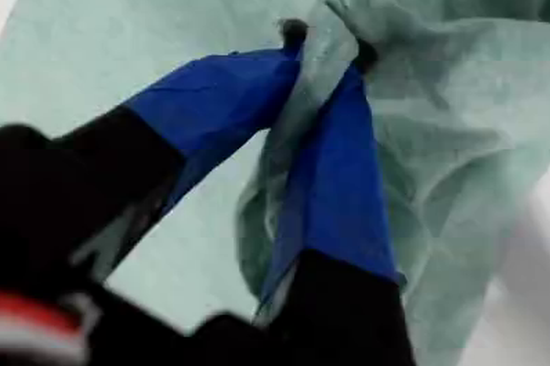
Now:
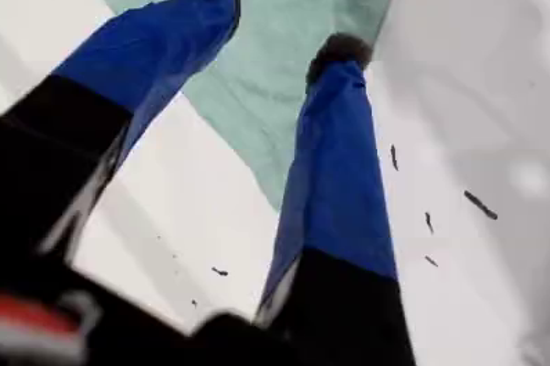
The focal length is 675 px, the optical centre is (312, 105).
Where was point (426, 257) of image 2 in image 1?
out of view
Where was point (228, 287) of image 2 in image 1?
out of view
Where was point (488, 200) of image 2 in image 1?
out of view
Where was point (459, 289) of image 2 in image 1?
out of view
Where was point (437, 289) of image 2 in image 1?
out of view
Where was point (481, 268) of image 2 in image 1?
out of view
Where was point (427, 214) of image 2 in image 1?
out of view
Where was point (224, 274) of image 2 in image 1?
out of view
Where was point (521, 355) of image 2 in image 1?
out of view
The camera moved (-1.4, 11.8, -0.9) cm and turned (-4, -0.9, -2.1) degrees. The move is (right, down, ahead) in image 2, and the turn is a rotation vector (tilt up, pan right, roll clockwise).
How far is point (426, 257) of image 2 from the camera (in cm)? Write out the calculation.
In image 1: out of view, so can't triangulate
Depth ≈ 28.4 cm
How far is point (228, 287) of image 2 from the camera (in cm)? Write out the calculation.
In image 1: out of view, so can't triangulate
Depth ≈ 36.6 cm
